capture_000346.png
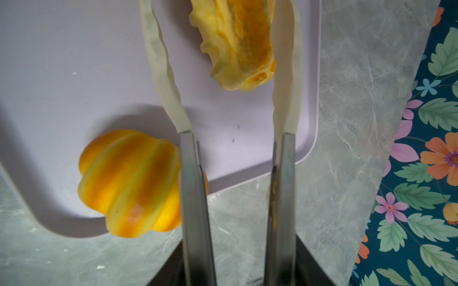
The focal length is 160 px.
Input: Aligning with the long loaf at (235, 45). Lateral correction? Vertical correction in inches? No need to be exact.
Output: Left by 0 inches and up by 4 inches
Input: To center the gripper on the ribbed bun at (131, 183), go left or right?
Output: Left
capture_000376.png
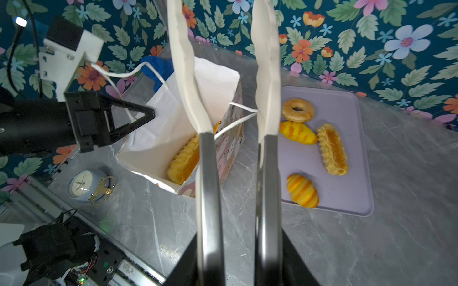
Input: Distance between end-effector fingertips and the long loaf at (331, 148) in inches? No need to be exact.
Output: 17 inches
